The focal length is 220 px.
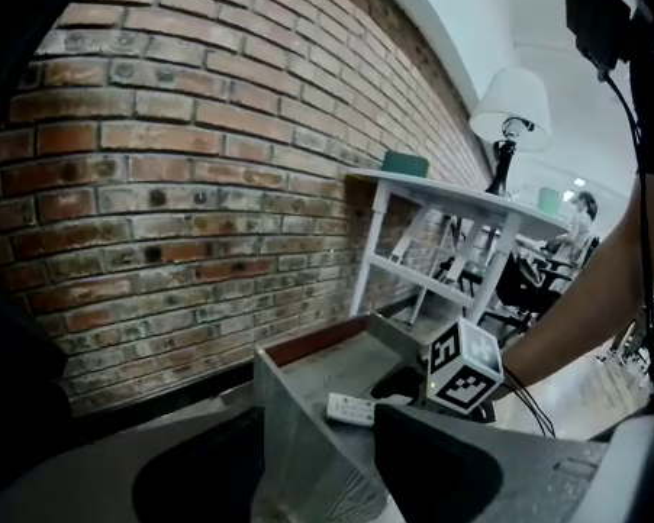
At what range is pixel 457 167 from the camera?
1.41 metres

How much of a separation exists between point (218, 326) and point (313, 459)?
0.45m

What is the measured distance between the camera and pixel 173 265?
431 mm

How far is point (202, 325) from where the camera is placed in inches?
20.54

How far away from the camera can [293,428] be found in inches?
10.01

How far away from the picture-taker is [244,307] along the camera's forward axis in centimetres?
60.3

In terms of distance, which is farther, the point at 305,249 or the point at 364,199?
the point at 364,199

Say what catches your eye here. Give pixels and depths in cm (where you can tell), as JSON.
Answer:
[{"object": "white table", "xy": [440, 191], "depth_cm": 54.2}, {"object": "lamp", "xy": [511, 113]}, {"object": "green cup", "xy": [548, 200]}]

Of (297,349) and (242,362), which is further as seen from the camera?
(242,362)

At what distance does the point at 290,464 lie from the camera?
0.878 ft

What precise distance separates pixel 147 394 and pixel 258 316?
41.0 centimetres

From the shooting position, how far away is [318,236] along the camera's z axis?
72.0cm

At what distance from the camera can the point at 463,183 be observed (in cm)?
160.9

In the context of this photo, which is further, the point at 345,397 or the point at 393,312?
the point at 393,312

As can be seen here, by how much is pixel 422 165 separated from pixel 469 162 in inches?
53.27

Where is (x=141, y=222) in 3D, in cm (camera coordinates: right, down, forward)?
(-36.3, -9.0, 36.0)

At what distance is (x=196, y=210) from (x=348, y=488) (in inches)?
21.89

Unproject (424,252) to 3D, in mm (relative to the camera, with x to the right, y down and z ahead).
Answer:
(672, -72, 1469)
